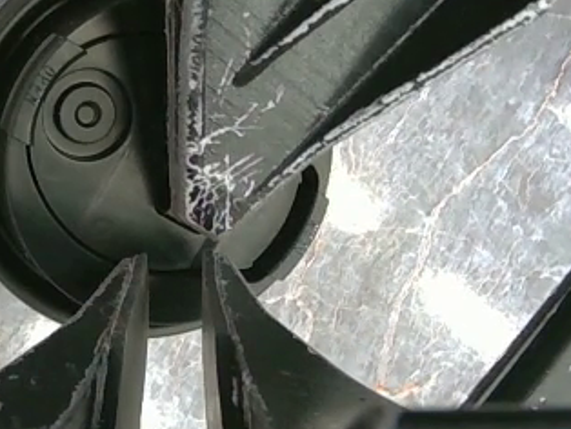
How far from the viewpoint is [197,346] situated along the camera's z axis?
0.275 meters

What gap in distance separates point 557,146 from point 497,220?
41 mm

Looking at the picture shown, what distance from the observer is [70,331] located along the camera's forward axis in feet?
0.328

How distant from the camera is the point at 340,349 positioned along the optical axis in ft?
0.987

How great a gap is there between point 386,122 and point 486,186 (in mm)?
56

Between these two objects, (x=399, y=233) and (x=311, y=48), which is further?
(x=399, y=233)

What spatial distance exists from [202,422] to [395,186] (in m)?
0.121

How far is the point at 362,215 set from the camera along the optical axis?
0.956ft

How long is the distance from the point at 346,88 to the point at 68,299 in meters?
0.072

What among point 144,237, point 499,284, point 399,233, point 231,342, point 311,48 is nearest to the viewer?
point 231,342

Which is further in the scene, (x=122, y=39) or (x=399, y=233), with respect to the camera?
(x=399, y=233)

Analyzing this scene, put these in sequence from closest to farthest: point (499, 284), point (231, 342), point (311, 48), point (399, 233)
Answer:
point (231, 342) < point (311, 48) < point (399, 233) < point (499, 284)

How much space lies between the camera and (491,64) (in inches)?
11.82

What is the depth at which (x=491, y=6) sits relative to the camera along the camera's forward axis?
0.121 metres

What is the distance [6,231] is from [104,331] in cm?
5.6

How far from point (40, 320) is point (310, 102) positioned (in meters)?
0.159

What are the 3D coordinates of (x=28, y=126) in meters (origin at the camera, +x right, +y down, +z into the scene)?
(-0.050, -0.017, 0.133)

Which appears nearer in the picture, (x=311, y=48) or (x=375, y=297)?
(x=311, y=48)

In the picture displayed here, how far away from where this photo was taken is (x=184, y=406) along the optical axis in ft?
0.913

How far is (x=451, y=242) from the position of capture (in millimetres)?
311

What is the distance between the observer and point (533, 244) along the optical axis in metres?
0.328

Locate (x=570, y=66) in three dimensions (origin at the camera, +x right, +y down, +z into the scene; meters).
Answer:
(0.118, -0.063, 0.316)

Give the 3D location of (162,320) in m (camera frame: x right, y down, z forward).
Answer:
(-0.027, 0.023, 0.155)
